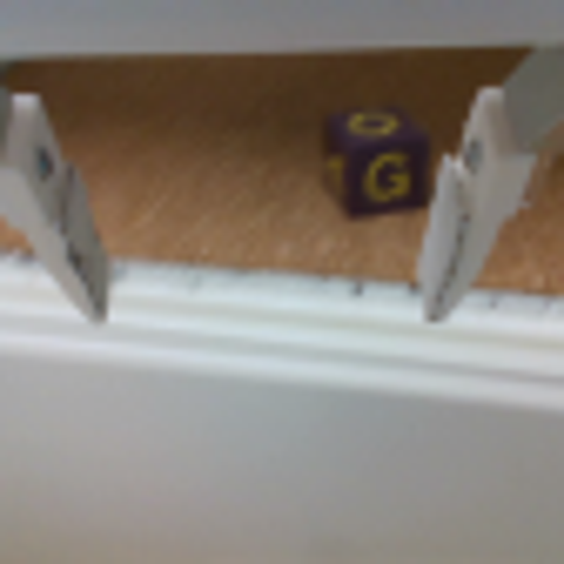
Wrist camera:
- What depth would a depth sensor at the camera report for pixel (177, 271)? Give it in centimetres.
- Roughly 27.8 centimeters from the viewpoint.
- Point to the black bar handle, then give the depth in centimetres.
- I can't see the black bar handle here.
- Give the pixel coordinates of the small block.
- (379, 157)
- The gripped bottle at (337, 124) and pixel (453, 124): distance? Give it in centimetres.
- There isn't a gripped bottle in this view.
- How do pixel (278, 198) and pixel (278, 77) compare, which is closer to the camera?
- Pixel (278, 198) is in front.
